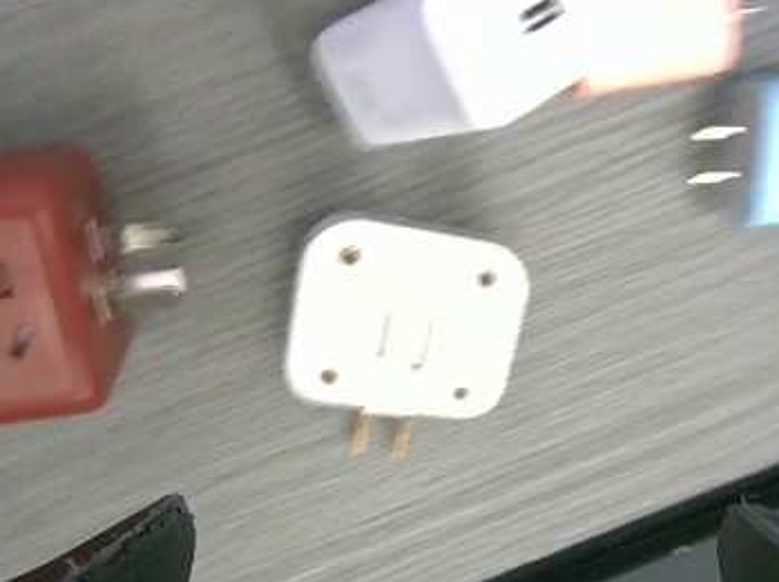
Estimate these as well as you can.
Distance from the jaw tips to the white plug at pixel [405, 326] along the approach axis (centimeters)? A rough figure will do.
Around 10 cm to go.
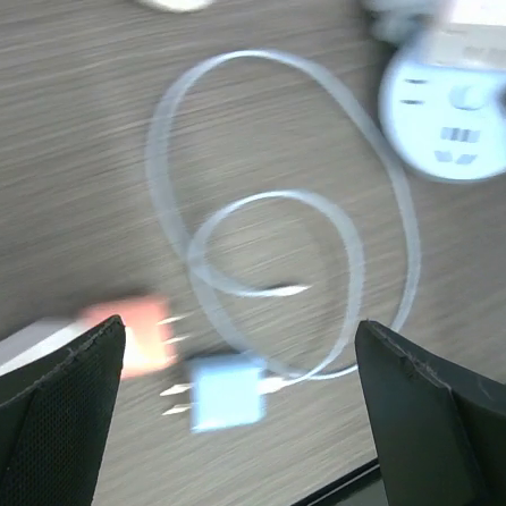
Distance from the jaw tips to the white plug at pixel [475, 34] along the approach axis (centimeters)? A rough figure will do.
Around 16 cm to go.
